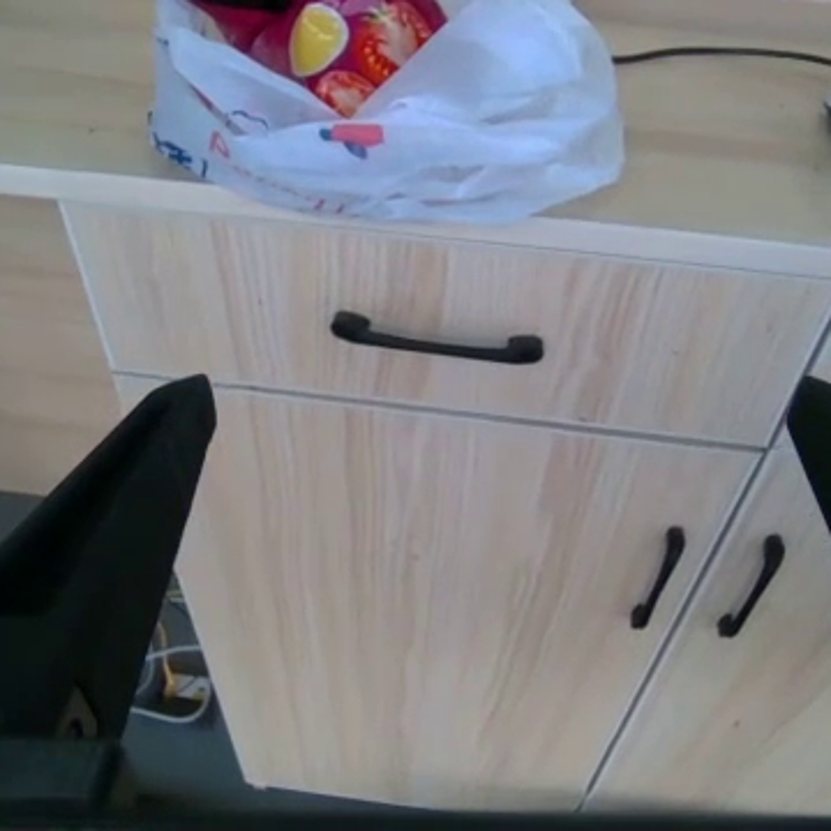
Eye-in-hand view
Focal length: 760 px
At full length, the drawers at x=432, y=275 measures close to 0.45 metres.
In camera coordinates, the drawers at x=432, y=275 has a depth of 0.45 metres.
